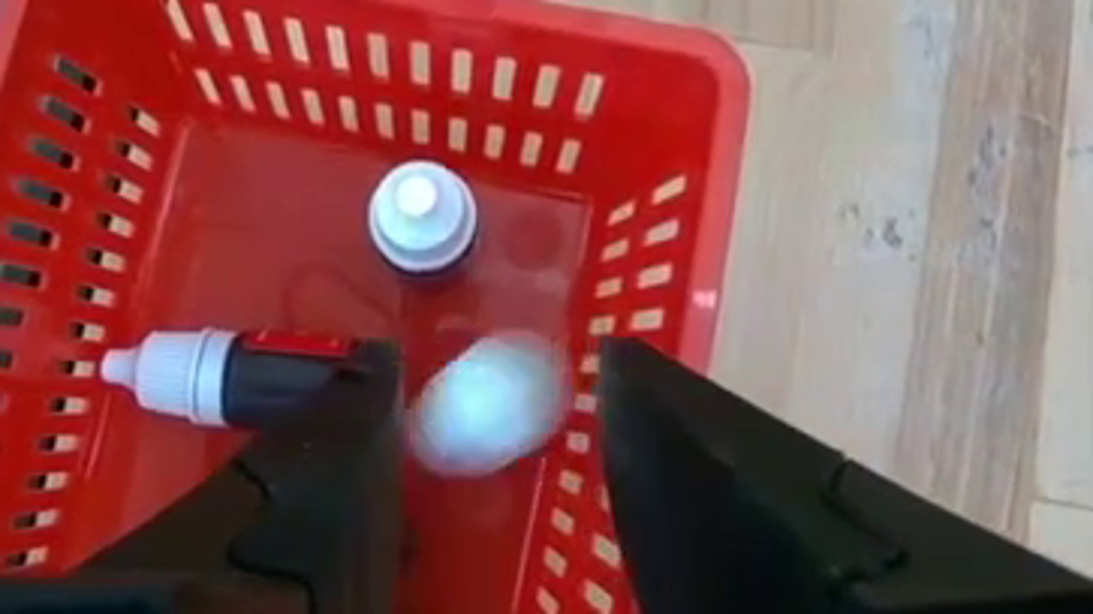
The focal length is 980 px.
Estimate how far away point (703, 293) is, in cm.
13.4
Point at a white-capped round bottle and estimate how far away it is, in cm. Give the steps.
Position in the image: (420, 218)
Edge pixels: (421, 164), (421, 272)
Apparent span = 272 − 164 = 108 px
Real span ≈ 1.9 cm
Depth = focal length × real span ÷ apparent span = 980 × 1.9 ÷ 108 = 17.2 cm
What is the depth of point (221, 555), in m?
0.060
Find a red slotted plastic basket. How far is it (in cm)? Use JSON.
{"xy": [55, 206], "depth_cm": 16.8}
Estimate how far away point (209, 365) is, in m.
0.174
